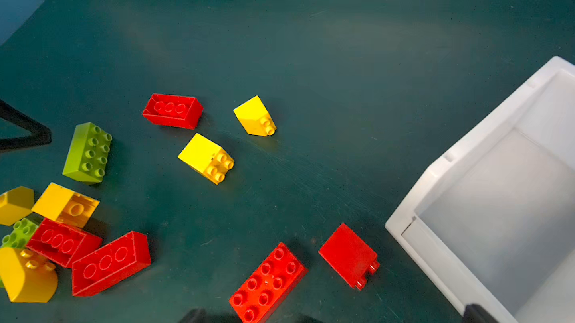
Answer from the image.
To reach the red lego located at (281, 271), the green brick located at (90, 145) would have to move horizontally in the image, toward the right.
In order to be centred horizontally, the lime green lego located at (15, 240) would have to be shifted to the right.
For the green brick located at (90, 145) versus the lime green lego located at (15, 240) in the camera frame, the vertical direction is up.
The vertical direction in the picture that takes the red lego located at (281, 271) to the green brick located at (90, 145) is up.
